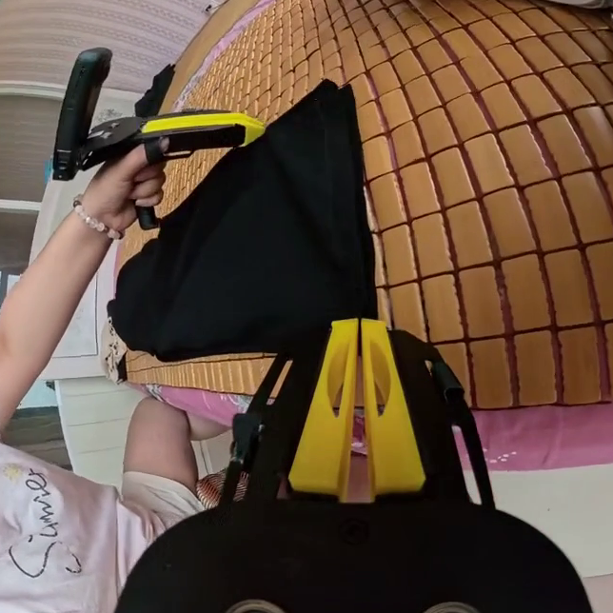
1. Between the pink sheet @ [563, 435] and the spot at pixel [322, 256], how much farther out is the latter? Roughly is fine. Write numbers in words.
twelve centimetres
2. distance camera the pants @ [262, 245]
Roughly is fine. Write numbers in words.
twenty-five centimetres
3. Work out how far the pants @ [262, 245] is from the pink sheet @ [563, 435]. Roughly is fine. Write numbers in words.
twenty-eight centimetres
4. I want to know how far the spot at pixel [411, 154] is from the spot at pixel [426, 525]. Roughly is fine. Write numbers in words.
twenty-one centimetres
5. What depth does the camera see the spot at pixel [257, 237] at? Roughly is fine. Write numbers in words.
twenty-six centimetres
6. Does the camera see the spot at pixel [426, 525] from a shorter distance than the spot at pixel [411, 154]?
yes
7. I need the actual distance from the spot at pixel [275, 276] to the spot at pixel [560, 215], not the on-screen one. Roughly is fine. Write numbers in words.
twenty-two centimetres
